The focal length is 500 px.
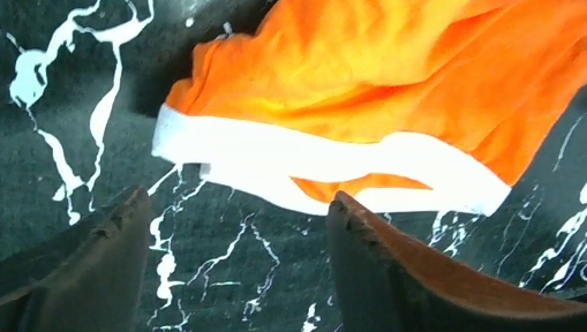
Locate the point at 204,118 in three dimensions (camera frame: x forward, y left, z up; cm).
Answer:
(16.7, 3.0, 1.6)

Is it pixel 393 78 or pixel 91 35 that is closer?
pixel 91 35

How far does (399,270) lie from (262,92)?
96 mm

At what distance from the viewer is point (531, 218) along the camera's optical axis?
14.29 inches

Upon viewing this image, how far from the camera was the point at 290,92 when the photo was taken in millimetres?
172

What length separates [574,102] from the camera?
0.308 m

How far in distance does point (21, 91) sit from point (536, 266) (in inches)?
15.30

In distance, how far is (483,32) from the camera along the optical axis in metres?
0.217

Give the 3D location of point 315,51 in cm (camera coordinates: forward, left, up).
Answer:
(16.5, -0.7, 3.8)

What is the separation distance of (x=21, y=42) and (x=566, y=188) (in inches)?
13.79

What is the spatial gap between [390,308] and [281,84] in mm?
97

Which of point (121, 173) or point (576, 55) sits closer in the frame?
point (121, 173)

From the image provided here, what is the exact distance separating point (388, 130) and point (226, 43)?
3.02 inches

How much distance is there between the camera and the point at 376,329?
9.7cm

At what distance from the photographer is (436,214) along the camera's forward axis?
12.15 inches

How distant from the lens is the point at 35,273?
0.079m

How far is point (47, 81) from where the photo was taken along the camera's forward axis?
0.529ft

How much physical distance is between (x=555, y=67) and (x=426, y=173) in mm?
79

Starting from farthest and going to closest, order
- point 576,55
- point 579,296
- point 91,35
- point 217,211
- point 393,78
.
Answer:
point 579,296 > point 576,55 > point 217,211 > point 393,78 > point 91,35

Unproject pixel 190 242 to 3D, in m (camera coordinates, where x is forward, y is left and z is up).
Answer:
(0.232, 0.048, -0.036)

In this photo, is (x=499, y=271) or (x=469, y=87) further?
(x=499, y=271)

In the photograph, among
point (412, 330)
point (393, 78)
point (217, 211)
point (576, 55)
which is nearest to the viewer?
point (412, 330)

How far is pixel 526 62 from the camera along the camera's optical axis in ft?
0.790
